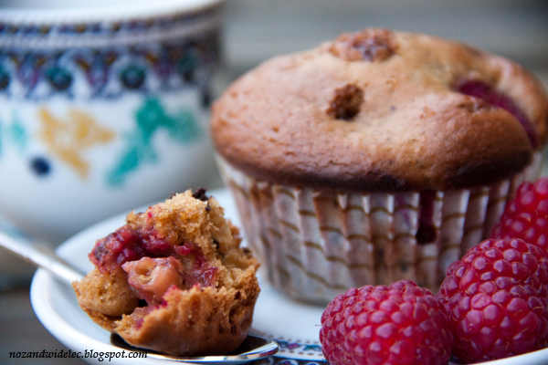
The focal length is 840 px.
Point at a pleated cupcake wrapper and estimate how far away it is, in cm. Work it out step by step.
Location: (360, 233)
Edge pixels: (247, 238), (494, 224)
Apparent span = sqrt((494 - 247)**2 + (238 - 224)**2) = 247 px
Real span ~ 5.6 cm
Distance from the camera = focal length * real span / apparent span = 840 * 5.6 / 247 = 19.0 cm
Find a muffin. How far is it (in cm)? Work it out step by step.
Location: (173, 279)
Edge pixels: (73, 283), (256, 281)
Apparent span = sqrt((256 - 73)**2 + (283 - 281)**2) = 183 px
Real span ~ 3.6 cm
Distance from the camera = focal length * real span / apparent span = 840 * 3.6 / 183 = 16.5 cm
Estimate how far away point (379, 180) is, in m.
0.178
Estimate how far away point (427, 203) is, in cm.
18.1
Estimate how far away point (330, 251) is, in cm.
19.4
